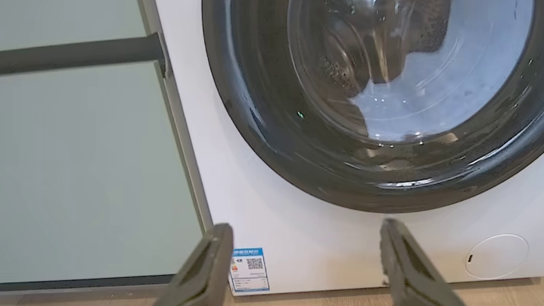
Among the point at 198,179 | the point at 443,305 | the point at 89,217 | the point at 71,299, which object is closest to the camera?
the point at 443,305

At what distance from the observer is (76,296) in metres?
0.810

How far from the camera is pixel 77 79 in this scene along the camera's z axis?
0.526 m

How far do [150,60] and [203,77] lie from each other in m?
0.070

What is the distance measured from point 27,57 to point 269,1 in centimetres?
32.1

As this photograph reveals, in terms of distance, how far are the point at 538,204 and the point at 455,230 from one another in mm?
139

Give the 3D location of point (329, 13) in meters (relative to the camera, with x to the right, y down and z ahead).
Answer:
(0.071, -0.172, 0.468)

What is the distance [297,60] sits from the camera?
49.1 centimetres

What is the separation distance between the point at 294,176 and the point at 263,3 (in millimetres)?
223

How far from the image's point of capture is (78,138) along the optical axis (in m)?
0.569

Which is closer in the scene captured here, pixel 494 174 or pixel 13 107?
pixel 494 174

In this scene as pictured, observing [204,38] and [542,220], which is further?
[542,220]

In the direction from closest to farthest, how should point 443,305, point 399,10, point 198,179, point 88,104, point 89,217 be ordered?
point 443,305, point 399,10, point 88,104, point 198,179, point 89,217

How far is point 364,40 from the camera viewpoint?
0.483 metres

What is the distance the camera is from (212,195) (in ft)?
1.942

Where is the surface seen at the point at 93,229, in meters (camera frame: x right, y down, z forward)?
(-0.300, 0.130, 0.656)

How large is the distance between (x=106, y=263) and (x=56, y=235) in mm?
95

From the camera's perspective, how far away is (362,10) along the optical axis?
1.529ft

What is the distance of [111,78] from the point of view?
52.1 centimetres

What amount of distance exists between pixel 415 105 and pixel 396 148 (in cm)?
6.6

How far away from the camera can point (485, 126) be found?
47.6 centimetres

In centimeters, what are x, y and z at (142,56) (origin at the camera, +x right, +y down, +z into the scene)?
(-16.1, -12.1, 50.2)

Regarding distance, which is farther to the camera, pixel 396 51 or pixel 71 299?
pixel 71 299
